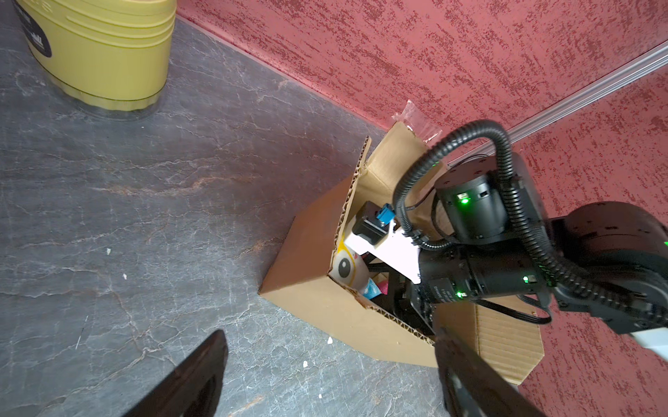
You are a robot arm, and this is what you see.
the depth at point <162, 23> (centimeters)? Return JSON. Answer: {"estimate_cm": 21.5}
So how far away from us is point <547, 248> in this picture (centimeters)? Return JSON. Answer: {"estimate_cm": 18.0}
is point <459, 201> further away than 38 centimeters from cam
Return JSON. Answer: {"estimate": false}
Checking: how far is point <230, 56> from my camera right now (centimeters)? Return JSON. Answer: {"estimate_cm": 42.6}
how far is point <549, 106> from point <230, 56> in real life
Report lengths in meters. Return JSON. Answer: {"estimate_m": 0.858}
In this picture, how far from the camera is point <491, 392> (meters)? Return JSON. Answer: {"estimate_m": 0.064}
